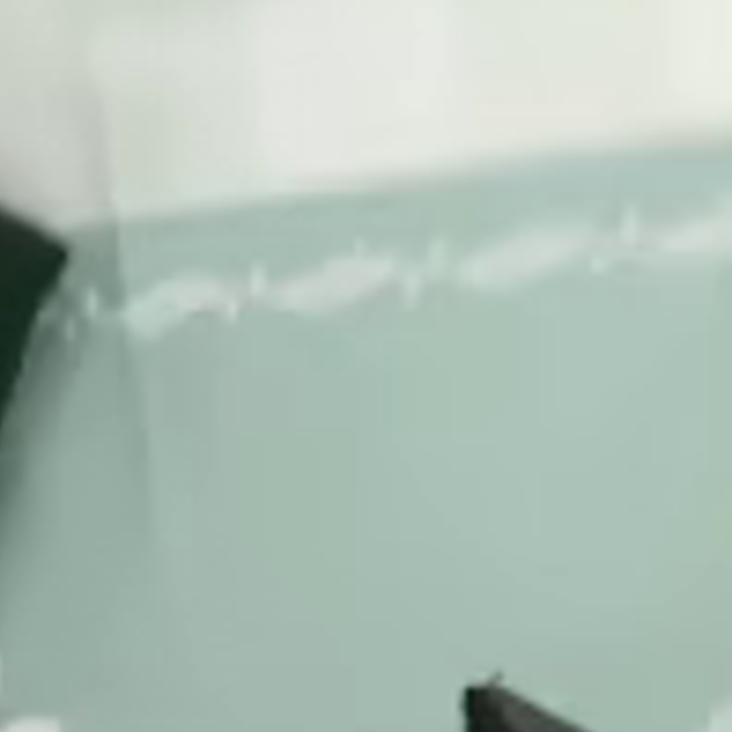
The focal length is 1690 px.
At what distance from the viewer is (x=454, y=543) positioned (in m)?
0.332

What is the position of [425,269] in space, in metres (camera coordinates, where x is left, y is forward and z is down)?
(-0.011, 0.334, -0.019)

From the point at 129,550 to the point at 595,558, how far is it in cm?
9.4

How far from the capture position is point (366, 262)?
336mm

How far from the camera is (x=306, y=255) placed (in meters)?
0.339

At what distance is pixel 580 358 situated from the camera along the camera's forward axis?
1.072 ft

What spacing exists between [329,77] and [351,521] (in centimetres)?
8.8

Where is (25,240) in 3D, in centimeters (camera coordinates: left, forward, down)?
(7.1, 34.8, -2.6)

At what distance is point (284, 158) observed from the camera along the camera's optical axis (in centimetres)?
34.0

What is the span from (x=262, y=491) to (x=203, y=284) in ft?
0.144

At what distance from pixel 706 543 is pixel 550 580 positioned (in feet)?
0.095

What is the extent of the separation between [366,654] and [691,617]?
62 millimetres

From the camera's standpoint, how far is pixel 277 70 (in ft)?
1.116

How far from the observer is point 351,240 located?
0.337 m

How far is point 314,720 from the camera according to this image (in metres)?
0.339

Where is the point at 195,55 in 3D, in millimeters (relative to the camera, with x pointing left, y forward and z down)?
(34, 344, -63)

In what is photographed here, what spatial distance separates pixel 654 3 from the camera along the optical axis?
0.325m

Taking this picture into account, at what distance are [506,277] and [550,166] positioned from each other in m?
0.022
